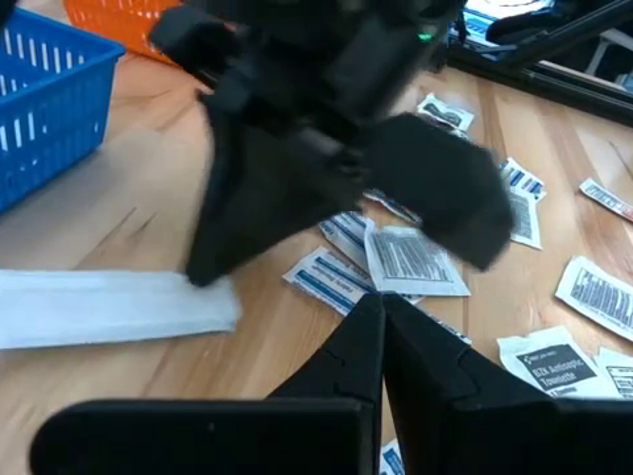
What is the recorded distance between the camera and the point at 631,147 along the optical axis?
442 millimetres

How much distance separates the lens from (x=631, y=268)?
0.27 m

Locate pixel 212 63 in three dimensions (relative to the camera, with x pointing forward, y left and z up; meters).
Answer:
(0.181, 0.043, 0.072)

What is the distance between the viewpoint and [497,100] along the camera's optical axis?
45.5 centimetres

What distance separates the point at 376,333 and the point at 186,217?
16.6 centimetres

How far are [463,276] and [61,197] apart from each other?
0.21 meters

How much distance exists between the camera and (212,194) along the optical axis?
162 mm

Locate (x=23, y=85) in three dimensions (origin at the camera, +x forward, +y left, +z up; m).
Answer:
(0.249, 0.164, 0.085)

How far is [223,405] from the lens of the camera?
0.04 m

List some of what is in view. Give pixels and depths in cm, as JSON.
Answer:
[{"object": "small packets", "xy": [414, 257], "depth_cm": 23.5}, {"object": "worktop", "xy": [118, 217], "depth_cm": 21.5}]

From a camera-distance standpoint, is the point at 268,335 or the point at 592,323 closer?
the point at 268,335

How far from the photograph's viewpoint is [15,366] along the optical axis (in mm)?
152

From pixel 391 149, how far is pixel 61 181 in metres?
0.19

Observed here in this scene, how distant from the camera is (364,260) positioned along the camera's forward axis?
0.23 m

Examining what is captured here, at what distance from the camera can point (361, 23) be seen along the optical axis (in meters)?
0.13

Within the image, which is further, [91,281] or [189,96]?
[189,96]

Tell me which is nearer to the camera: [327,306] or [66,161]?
[327,306]

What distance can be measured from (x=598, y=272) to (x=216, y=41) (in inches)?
10.01
